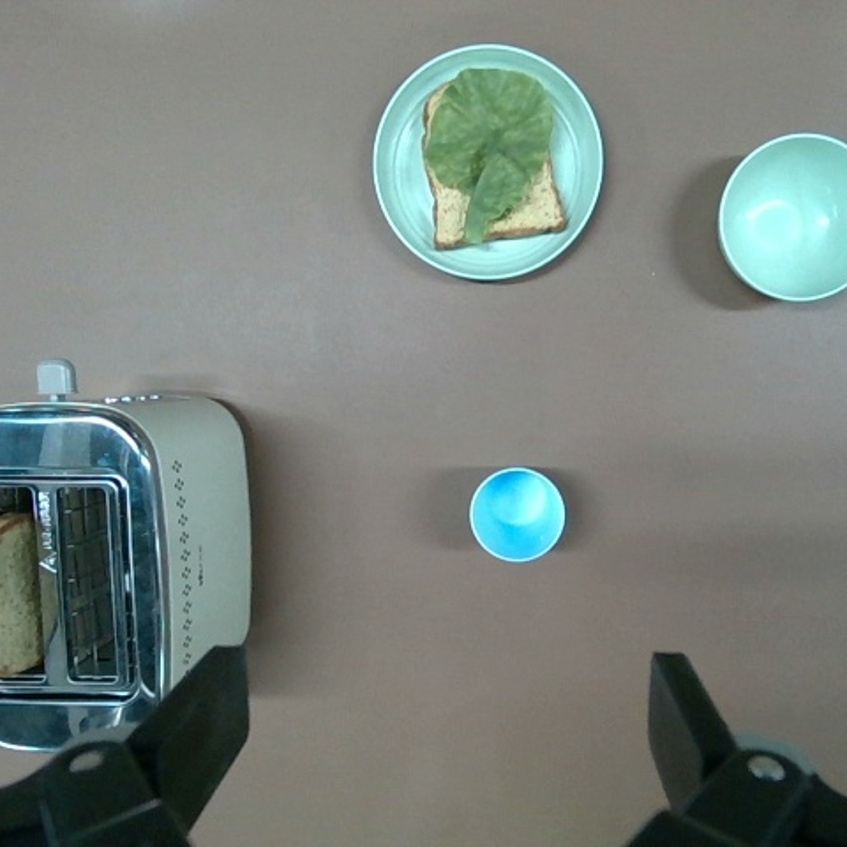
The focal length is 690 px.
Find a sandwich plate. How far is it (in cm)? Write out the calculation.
Position in the image: (576, 145)
Edges: (488, 44), (488, 279)
Size in the image = 279 - 44 = 235 px
Real size: about 19.9 cm
Depth = focal length * real size / size in the image = 690 * 19.9 / 235 = 58.4 cm
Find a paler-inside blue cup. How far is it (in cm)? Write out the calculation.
Position in the image: (516, 503)
Edges: (517, 468), (517, 562)
Size in the image = 562 - 468 = 94 px
Real size: about 8.7 cm
Depth = focal length * real size / size in the image = 690 * 8.7 / 94 = 63.9 cm
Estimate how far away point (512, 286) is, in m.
0.624
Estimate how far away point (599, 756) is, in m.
0.659
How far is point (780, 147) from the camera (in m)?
0.562
